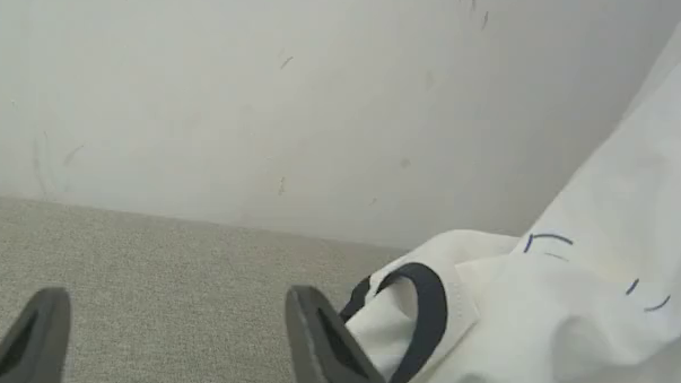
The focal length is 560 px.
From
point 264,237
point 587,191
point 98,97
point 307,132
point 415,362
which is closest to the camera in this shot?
point 415,362

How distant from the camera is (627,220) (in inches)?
10.23

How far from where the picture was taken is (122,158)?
55.2cm

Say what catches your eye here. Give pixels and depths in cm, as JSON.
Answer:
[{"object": "pale scuffed wall", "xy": [156, 1], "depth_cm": 50.1}, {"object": "garment", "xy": [607, 349], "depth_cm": 22.2}]

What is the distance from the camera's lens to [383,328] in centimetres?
22.7

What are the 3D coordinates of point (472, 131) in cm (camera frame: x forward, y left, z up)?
(64.1, -13.4, 6.2)

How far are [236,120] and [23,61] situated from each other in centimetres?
21.8

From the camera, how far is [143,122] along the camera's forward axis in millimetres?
543

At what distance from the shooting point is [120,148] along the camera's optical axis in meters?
0.547

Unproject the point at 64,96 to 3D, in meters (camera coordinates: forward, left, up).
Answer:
(0.510, 0.269, 0.096)

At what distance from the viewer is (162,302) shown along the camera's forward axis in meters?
0.317

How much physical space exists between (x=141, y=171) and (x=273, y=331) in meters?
0.313

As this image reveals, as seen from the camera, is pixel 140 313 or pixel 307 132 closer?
pixel 140 313

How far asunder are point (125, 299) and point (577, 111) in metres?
0.531

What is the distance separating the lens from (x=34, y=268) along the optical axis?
1.020 feet

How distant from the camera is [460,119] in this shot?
0.631m

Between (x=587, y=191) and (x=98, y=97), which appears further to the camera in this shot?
(x=98, y=97)

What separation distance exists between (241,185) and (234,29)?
16.4 cm
